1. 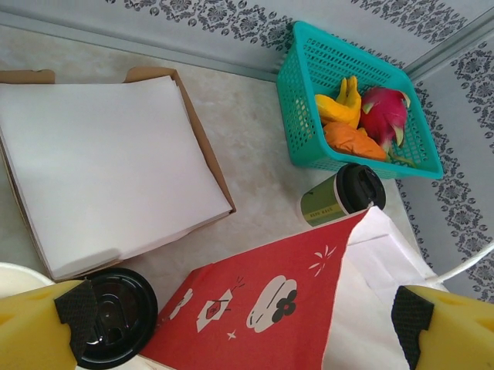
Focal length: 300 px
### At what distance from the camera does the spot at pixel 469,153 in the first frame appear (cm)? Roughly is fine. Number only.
65

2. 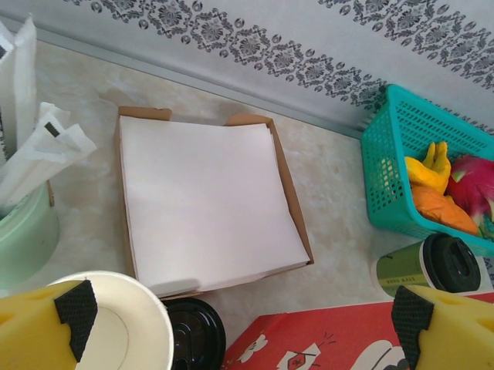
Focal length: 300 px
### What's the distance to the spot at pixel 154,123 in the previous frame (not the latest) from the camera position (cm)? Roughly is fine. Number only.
38

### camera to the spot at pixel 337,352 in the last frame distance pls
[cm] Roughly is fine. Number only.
20

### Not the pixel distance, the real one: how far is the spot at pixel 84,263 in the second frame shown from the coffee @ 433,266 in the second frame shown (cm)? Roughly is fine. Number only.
41

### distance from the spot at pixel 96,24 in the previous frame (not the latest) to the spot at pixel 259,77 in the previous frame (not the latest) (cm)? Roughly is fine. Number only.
29

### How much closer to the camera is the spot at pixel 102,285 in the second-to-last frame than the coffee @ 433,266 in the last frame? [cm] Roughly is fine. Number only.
9

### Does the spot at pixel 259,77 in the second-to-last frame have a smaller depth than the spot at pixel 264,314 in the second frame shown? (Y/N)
N

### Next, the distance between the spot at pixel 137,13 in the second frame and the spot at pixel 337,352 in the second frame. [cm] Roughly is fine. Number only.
45

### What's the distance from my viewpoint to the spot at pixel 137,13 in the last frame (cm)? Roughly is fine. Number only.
40

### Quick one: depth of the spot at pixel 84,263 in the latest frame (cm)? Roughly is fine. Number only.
31

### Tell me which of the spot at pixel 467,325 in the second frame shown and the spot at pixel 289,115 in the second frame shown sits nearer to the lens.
spot at pixel 467,325 in the second frame shown

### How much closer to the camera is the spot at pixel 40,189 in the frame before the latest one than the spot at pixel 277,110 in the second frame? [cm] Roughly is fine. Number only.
25

